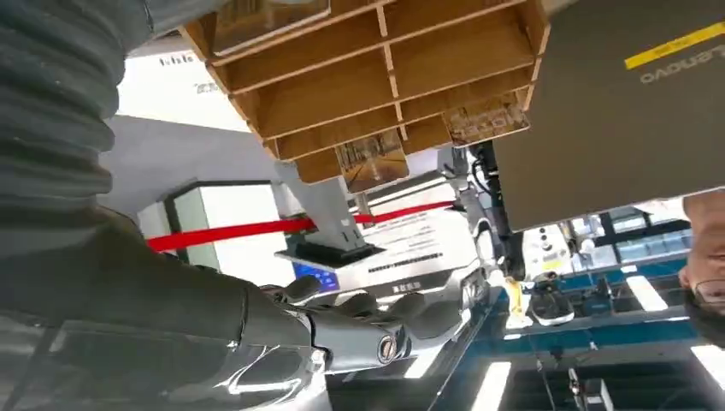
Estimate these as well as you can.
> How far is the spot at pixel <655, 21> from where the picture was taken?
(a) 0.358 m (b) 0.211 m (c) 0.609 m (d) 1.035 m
(a)
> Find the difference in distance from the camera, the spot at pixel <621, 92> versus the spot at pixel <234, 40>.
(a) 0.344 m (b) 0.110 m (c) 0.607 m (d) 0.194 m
(d)
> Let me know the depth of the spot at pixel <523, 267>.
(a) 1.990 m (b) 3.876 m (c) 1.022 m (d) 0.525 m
(a)
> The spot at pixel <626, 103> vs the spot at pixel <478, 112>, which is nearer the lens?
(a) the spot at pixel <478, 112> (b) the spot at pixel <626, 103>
(a)
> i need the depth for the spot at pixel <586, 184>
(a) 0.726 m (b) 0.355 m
(b)
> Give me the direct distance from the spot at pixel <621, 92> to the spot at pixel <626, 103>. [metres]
0.012 m
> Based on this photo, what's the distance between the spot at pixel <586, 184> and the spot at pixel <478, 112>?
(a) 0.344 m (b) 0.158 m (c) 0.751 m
(b)
